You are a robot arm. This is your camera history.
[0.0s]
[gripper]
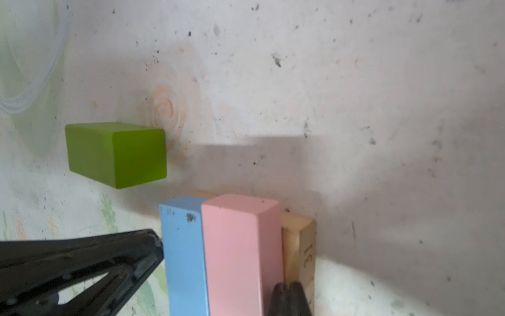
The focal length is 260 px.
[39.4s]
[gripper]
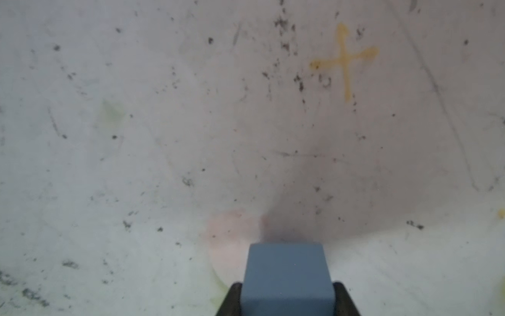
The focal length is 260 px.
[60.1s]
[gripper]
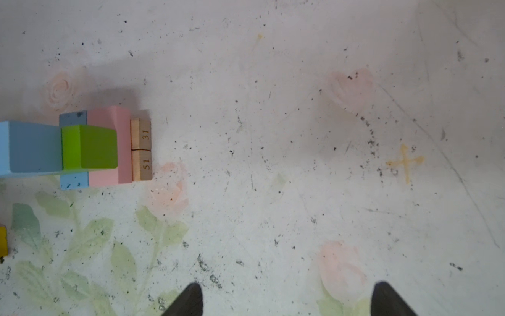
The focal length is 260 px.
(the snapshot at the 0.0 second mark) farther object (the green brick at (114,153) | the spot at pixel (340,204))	green brick at (114,153)
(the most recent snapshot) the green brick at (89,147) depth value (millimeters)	199
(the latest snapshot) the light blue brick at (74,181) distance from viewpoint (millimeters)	235
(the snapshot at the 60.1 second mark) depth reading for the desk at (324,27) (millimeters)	197
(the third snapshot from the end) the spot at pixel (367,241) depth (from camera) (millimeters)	94
